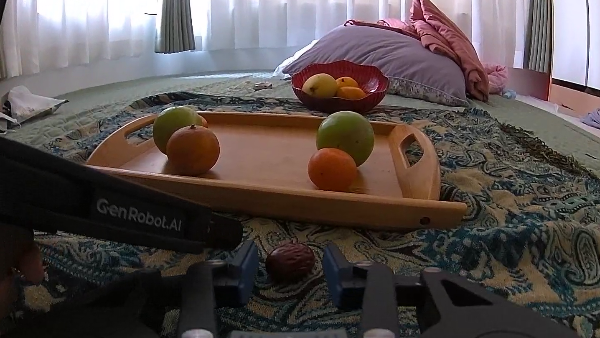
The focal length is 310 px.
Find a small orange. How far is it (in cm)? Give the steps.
Position in the image: (331, 167)
Edge pixels: (308, 167), (357, 171)
Size in the image = √((357 − 308)² + (171 − 167)²) = 49 px
Actual size ≈ 4.1 cm
Depth = focal length × actual size ÷ size in the image = 310 × 4.1 ÷ 49 = 25.9 cm
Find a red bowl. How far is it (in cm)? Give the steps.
Position in the image: (373, 82)
Edge pixels: (292, 86), (387, 87)
Size in the image = √((387 − 292)² + (87 − 86)²) = 95 px
Actual size ≈ 20.9 cm
Depth = focal length × actual size ÷ size in the image = 310 × 20.9 ÷ 95 = 68.2 cm
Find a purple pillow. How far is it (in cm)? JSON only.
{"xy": [417, 72], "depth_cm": 89.3}
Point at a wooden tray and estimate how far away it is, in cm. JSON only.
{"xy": [259, 172], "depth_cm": 30.4}
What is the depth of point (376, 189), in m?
0.27
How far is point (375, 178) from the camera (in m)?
0.29
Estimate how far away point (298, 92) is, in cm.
64.7
